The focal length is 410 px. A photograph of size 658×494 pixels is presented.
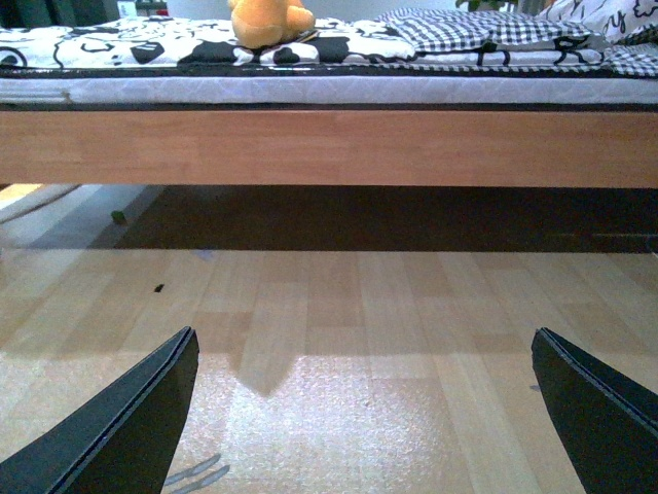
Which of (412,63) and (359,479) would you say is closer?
(359,479)

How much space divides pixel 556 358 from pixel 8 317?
1161mm

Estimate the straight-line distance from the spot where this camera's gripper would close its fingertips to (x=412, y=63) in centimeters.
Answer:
90.5

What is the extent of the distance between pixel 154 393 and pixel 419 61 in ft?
3.079

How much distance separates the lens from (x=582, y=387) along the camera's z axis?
0.084 metres

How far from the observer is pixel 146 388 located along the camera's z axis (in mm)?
78

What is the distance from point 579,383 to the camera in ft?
0.277

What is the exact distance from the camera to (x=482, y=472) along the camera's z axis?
24.12 inches

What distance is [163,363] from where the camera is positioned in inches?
3.35

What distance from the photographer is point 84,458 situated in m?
0.063

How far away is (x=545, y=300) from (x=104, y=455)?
43.36 inches

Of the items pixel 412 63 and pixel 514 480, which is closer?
pixel 514 480

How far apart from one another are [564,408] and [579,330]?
974 millimetres

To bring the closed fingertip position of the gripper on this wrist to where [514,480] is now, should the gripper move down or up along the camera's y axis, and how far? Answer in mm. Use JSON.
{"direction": "down", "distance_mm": 312}

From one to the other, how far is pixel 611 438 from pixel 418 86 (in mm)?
880

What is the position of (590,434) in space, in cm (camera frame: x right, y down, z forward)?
(5.3, 3.7, 8.2)

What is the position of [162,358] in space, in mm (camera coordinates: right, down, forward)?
(-35, 23, 87)

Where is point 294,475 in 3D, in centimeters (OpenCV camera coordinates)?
(-5.3, 33.9, 61.6)

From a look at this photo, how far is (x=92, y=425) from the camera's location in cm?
6.9

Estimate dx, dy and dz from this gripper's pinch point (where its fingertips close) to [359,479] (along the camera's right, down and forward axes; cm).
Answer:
(3.7, 32.0, 51.2)

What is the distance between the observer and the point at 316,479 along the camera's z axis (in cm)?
61.3

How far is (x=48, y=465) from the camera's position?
0.199ft
